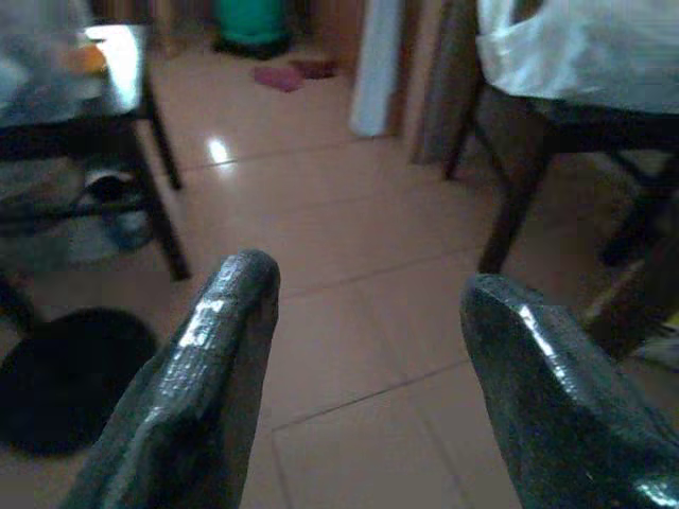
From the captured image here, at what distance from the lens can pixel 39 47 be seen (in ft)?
1.91

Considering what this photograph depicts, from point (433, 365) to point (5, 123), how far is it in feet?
2.76

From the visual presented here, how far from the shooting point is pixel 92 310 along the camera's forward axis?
35.18 inches

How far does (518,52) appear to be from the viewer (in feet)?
2.48

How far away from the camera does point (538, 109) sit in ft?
2.52

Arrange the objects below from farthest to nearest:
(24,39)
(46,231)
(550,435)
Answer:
(46,231) > (24,39) > (550,435)

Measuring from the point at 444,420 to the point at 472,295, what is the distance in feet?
2.62

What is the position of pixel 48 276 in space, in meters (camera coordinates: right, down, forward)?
(-0.671, 0.049, 0.967)

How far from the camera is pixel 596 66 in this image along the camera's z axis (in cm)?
72.6

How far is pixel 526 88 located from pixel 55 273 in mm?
1067

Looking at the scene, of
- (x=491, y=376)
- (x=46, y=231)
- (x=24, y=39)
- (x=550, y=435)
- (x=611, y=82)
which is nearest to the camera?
(x=550, y=435)

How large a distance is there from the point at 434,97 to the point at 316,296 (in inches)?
25.86

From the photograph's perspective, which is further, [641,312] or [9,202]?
[9,202]

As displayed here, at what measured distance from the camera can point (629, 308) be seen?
0.66 metres

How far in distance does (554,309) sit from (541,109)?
0.81m

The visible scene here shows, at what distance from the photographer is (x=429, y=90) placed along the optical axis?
3.860ft

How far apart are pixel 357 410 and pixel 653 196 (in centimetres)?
79.3

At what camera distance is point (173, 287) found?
0.96m

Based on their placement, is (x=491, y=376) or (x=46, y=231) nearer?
(x=491, y=376)

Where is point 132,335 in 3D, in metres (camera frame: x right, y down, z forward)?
(-0.428, 0.164, 0.862)

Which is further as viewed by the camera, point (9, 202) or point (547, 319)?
point (9, 202)

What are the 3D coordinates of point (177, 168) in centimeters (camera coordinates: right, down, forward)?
(-45.0, -23.4, 115.7)

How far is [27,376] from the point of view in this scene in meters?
0.82
